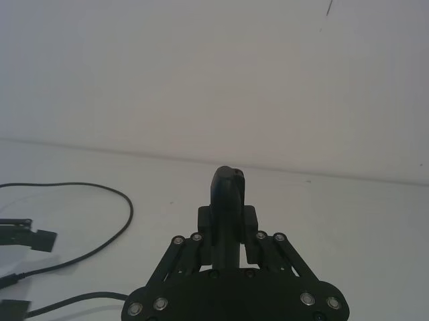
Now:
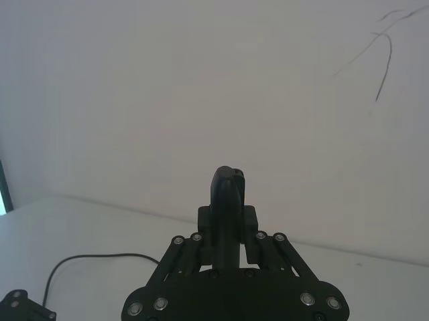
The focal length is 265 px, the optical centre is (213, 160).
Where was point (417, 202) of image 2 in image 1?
[361, 119]
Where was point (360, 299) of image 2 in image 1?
[307, 205]
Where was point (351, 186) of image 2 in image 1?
[302, 107]
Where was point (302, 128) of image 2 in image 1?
[255, 46]
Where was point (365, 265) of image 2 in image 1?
[314, 181]
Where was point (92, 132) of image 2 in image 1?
[35, 62]
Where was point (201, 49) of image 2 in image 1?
out of view
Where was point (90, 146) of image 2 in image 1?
[35, 80]
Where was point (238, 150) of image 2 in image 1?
[193, 75]
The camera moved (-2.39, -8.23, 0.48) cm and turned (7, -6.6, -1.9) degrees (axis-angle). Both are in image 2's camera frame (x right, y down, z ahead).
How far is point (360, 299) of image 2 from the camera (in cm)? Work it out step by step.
In image 1: (307, 205)
Lens distortion: small
Without the rotation = (307, 205) rotated by (-7, 6.6, 1.9) degrees = (344, 246)
Parallax in y = 246 - 299 = -53 px
Pixels from centre = 246 - 160 = 86 px
Depth = (focal length * move down - pixels from centre * move ahead) / parallax = (265 * (-8.23) - 86 * 0.48) / (-53) = (-2180.95 - 41.28) / (-53) = -2222.23 / (-53) = 41.9 cm
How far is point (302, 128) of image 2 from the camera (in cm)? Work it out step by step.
In image 1: (255, 46)
Lens distortion: small
Without the rotation = (255, 46) rotated by (-7, 6.6, 1.9) degrees = (288, 82)
Parallax in y = 82 - 128 = -46 px
Pixels from centre = 82 - 160 = -78 px
Depth = (focal length * move down - pixels from centre * move ahead) / parallax = (265 * (-8.23) - (-78) * 0.48) / (-46) = (-2180.95 - (-37.44)) / (-46) = -2143.51 / (-46) = 46.6 cm
